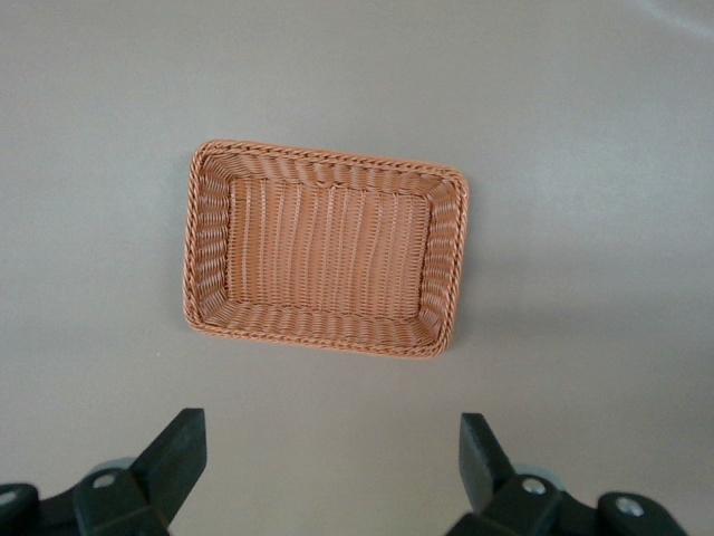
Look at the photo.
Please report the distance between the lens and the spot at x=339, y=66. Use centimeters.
56.9
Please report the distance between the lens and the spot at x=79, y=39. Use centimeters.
56.3
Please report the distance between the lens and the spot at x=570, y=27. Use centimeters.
56.4
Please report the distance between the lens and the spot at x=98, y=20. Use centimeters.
56.0
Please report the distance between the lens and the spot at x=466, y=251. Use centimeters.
60.0
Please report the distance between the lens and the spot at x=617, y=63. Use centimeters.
56.9
